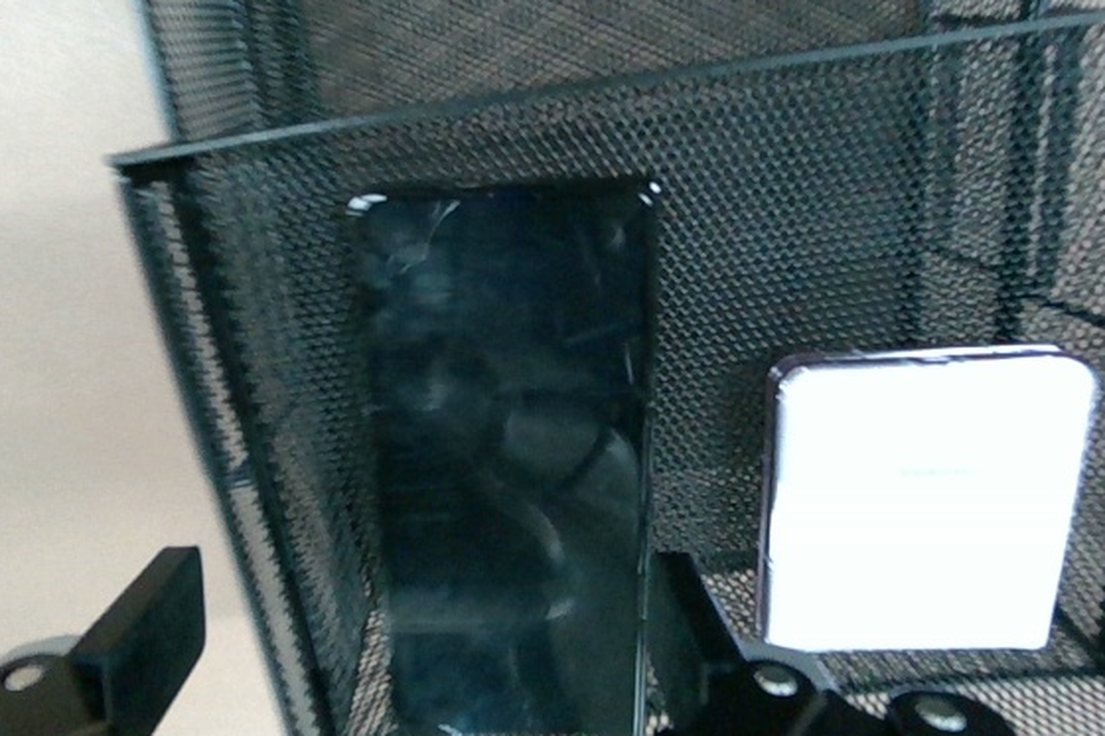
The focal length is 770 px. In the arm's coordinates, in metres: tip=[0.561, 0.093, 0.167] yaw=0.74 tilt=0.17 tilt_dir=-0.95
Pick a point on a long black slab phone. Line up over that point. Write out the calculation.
Long black slab phone: pixel (508, 488)
Going straight down, the gripper lands at: (444, 485)
Gap right in the picture ≈ 0.017 m
Gap up in the picture ≈ -0.001 m
Picture right, in the arm's axes = (cos(yaw), sin(yaw)) = (cos(0.74), sin(0.74)) = (0.738, 0.674)
Picture up, in the arm's axes = (-sin(yaw), cos(yaw)) = (-0.674, 0.738)
Move = gap right · picture right + gap up · picture up = 0.017 · (0.738, 0.674) + (-0.001) · (-0.674, 0.738) = (0.013, 0.011) m
New position = tip + move = (0.561, 0.093) + (0.013, 0.011) = (0.574, 0.104) m
Length of the move = √(0.013² + 0.011²) = 0.017 m
Already lined up (within 0.02 m)? 0.017 < 0.02, so yes
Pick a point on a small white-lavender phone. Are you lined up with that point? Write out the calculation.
Small white-lavender phone: pixel (924, 496)
Going straight down, the gripper lands at: (444, 485)
Gap right in the picture ≈ 0.122 m
Gap up in the picture ≈ 0.000 m
Picture right, in the arm's axes = (cos(yaw), sin(yaw)) = (cos(0.74), sin(0.74)) = (0.738, 0.674)
Picture up, in the arm's axes = (-sin(yaw), cos(yaw)) = (-0.674, 0.738)
Move = gap right · picture right + gap up · picture up = 0.122 · (0.738, 0.674) + 0.000 · (-0.674, 0.738) = (0.090, 0.082) m
New position = tip + move = (0.561, 0.093) + (0.090, 0.082) = (0.651, 0.175) m
Length of the move = √(0.090² + 0.082²) = 0.122 m
Lined up (within 0.02 m)? 0.122 ≥ 0.02, so no
